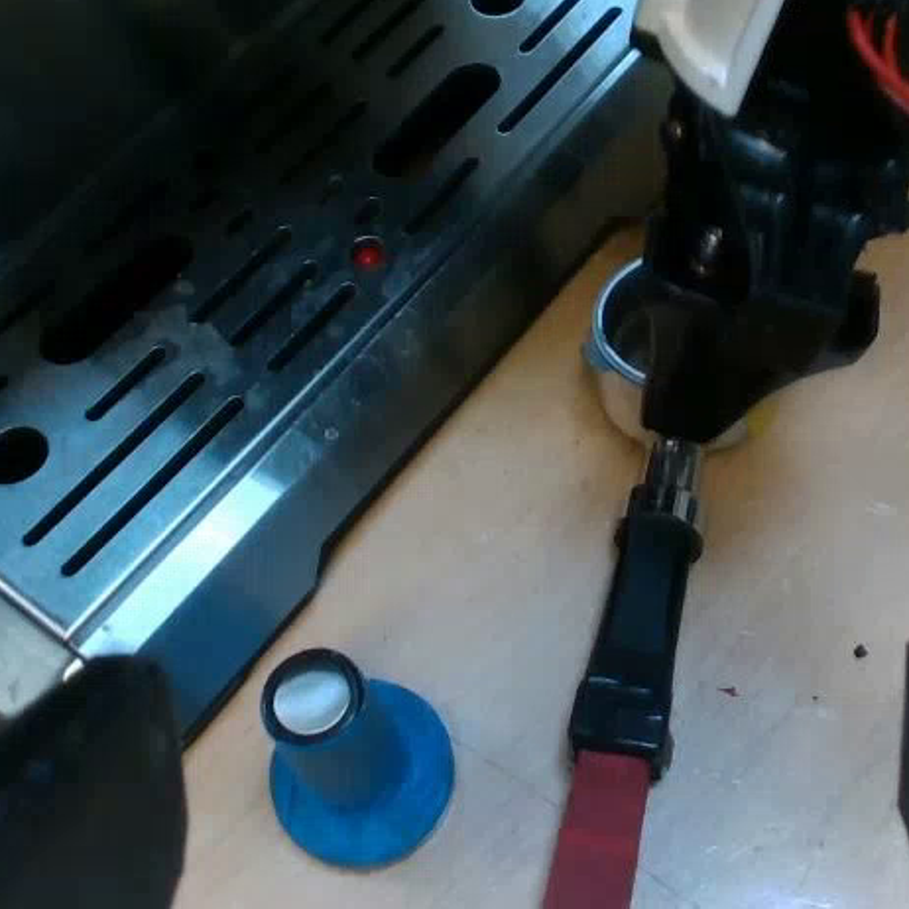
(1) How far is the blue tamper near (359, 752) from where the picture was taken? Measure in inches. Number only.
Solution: 11.3
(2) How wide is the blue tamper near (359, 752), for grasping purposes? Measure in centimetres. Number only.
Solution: 4.9
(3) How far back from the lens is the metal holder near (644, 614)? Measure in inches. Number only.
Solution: 13.0
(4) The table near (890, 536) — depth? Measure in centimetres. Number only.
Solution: 36.3
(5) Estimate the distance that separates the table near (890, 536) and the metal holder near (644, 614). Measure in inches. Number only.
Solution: 3.4
